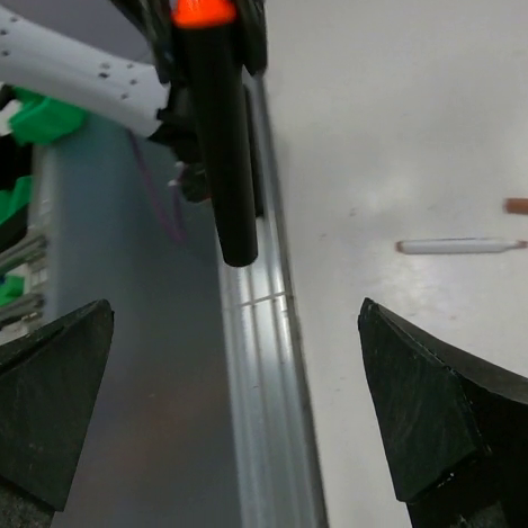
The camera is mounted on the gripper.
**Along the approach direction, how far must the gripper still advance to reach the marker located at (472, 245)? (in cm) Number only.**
18.4

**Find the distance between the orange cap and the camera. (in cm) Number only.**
10.5

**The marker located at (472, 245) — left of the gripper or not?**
no

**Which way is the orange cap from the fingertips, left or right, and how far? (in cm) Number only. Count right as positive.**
-0.6

